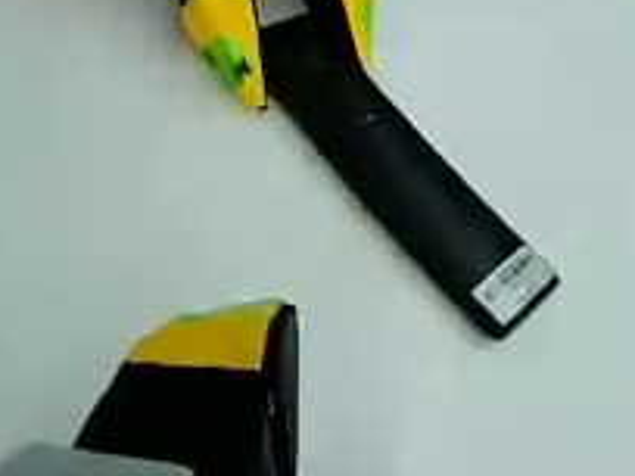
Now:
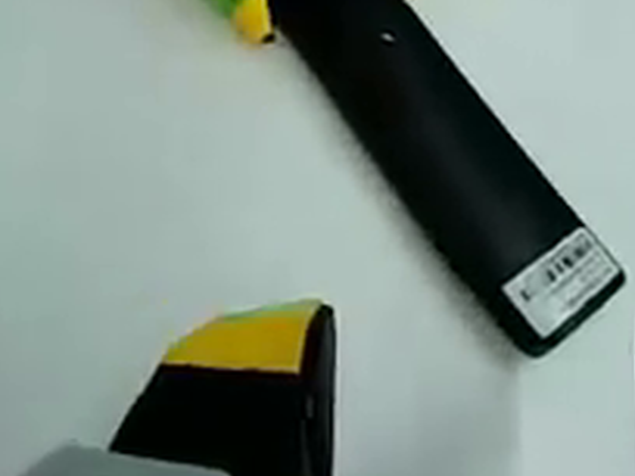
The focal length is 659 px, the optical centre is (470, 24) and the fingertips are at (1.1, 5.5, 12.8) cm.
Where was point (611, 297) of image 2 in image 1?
[550, 294]
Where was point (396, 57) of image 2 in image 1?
[378, 131]
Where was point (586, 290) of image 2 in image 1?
[530, 290]
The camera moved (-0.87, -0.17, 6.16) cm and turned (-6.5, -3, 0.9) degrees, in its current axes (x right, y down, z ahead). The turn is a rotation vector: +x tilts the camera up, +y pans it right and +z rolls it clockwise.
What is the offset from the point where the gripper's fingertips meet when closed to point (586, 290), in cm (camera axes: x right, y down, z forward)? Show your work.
Same point in image 1: (530, 290)
Lens distortion: noticeable, but triangulation still works here
Corrected for the turn = (530, 290) rotated by (6.5, 3, -0.9) degrees = (566, 207)
Parallax in y = 207 - 290 = -83 px
Pixels from centre = 207 - 24 = 183 px
Depth = (focal length * move down - pixels from centre * move ahead) / parallax = (659 * (-0.17) - 183 * 6.16) / (-83) = (-112.03 - 1127.28) / (-83) = -1239.31 / (-83) = 14.9 cm
Right of the camera ≈ 2.8 cm
Down from the camera ≈ 6.5 cm
Offset = (right, down, depth) - fingertips = (2.8, 6.5, 14.9) - (1.1, 5.5, 12.8) = (1.7, 1.0, 2.1) cm
Between the fingers? no
